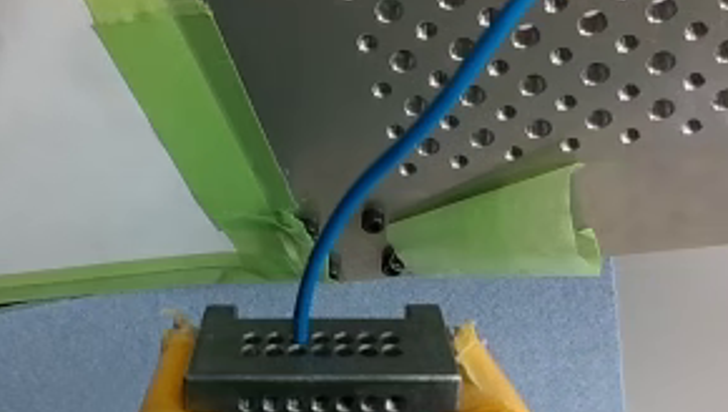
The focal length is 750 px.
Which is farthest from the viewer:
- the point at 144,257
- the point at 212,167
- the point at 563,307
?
the point at 563,307

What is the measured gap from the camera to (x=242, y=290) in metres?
0.389

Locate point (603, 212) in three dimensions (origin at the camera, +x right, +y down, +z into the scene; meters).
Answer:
(0.095, 0.003, 0.311)

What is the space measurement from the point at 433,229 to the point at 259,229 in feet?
0.258

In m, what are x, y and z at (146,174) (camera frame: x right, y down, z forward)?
(-0.093, -0.014, 0.319)

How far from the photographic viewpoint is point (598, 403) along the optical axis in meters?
0.449

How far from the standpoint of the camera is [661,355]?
1.612ft

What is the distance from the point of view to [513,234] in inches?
11.96

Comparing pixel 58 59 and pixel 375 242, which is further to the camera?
pixel 375 242

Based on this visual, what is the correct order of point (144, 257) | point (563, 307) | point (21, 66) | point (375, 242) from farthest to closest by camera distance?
point (563, 307) > point (144, 257) > point (375, 242) > point (21, 66)

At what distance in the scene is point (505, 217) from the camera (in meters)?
0.302

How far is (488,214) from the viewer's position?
0.305 m

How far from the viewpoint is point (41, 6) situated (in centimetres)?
25.9

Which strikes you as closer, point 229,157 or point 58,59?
point 58,59

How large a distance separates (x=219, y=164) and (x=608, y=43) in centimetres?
15.2

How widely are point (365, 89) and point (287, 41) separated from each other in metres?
0.033

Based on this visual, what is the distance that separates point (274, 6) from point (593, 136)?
0.403 ft

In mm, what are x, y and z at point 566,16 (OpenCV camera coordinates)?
(63, -59, 247)

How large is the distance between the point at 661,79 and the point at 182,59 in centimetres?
16.3

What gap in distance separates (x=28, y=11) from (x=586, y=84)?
0.636 feet

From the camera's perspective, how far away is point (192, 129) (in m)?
0.295

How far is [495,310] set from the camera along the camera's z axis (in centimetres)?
41.2

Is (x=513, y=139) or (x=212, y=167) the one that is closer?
(x=513, y=139)
